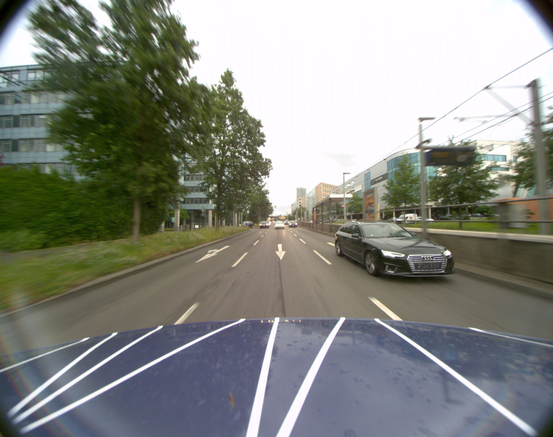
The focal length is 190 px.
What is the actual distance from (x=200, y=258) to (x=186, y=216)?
4851 cm

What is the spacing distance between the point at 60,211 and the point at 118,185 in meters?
7.64

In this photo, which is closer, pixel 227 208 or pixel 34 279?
pixel 34 279

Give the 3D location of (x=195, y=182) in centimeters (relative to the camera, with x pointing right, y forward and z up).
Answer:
(-2369, 5602, 1096)

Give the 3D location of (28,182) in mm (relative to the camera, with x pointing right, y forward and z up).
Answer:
(-13995, 10905, 2156)

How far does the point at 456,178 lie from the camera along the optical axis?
2560 centimetres

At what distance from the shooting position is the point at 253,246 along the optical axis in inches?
494

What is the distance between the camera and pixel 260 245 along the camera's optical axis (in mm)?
12946

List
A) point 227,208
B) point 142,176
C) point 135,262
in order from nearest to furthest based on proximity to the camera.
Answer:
point 135,262 < point 142,176 < point 227,208

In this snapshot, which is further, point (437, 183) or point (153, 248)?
point (437, 183)

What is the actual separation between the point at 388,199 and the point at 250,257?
1606 inches

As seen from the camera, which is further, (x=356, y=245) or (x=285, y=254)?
(x=285, y=254)

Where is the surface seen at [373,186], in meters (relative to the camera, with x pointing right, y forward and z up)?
(35.66, 71.99, 12.57)

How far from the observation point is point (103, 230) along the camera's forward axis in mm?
13624

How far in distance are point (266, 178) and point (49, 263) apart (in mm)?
18994

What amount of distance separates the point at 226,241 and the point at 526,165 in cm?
2782

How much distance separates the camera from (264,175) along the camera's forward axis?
20.9 metres

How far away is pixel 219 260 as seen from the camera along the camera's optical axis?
8512 millimetres

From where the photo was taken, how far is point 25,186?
35.2 feet

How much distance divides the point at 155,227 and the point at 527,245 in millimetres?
24248

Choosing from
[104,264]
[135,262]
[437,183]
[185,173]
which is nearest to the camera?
[104,264]

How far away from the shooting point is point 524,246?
4.71 m

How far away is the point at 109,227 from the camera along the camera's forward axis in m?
14.2
